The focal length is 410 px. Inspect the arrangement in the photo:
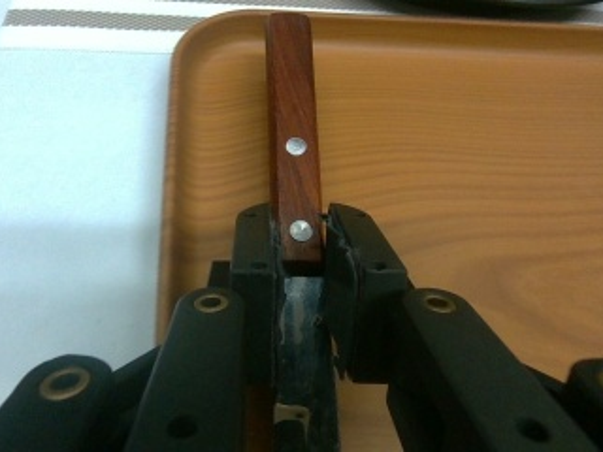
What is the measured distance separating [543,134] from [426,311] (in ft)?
0.457

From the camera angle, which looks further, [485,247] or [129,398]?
[485,247]

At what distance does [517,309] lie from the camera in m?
0.133

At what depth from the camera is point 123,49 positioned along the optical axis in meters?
0.164

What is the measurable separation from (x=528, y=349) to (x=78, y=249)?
139 millimetres

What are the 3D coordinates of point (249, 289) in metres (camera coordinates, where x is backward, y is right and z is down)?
(-0.075, -0.010, 0.012)

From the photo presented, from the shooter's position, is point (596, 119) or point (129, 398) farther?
point (596, 119)

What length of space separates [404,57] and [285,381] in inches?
6.01

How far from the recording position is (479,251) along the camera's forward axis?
141 mm

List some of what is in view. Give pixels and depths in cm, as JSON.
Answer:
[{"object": "red-brown riveted wooden handle", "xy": [293, 113], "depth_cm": 11.2}, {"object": "wooden tray", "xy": [473, 142], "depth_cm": 16.6}]

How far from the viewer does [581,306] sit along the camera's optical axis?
5.44 inches

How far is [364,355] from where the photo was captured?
79mm

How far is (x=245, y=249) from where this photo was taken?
8.3 centimetres

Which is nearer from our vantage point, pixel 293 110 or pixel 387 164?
pixel 293 110

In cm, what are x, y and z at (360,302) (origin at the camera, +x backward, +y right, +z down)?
(-7.6, 1.1, 1.4)

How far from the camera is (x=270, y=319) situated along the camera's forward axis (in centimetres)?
7.6

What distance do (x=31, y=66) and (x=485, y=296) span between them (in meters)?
0.186

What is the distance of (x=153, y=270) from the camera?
4.72 inches
